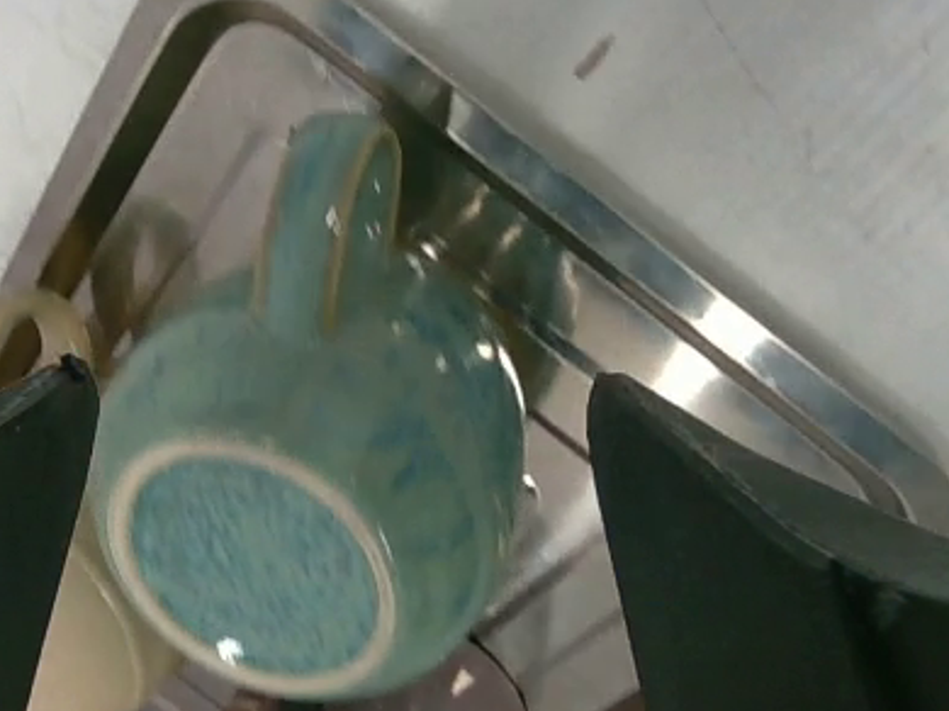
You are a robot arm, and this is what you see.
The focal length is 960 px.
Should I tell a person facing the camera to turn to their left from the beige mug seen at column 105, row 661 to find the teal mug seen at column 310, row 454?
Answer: yes
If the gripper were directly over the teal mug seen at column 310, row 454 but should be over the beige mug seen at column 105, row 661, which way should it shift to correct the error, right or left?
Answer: left
